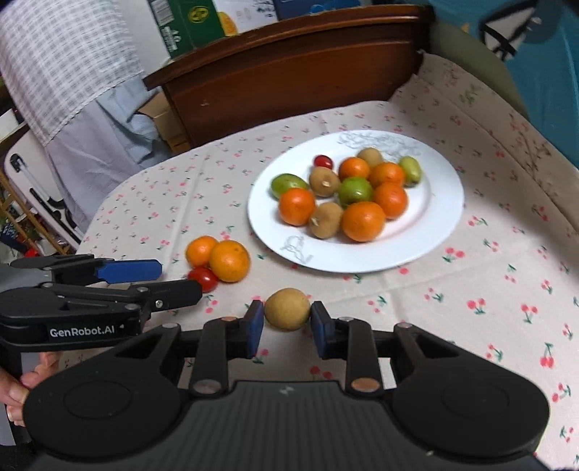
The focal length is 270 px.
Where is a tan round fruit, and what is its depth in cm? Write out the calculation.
Location: (288, 304)
Opposite edges: (284, 329), (289, 287)
Apparent span = sqrt((289 - 284)^2 + (329 - 287)^2) = 42 px
Real span: about 2.3 cm
Distance from the camera = focal length * real span / apparent span = 270 * 2.3 / 42 = 14.8 cm
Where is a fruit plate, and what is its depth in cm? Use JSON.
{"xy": [431, 218], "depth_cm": 19.3}
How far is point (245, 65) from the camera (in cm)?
35.8
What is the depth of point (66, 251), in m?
0.725
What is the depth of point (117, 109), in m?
0.506
